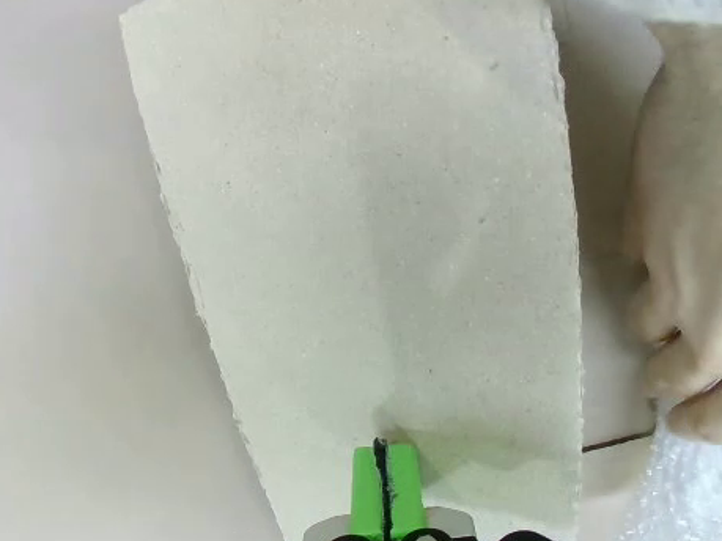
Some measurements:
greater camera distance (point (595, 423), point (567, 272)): Point (595, 423).
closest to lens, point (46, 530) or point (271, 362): Point (271, 362).
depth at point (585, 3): 183 mm.
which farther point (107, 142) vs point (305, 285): Point (107, 142).
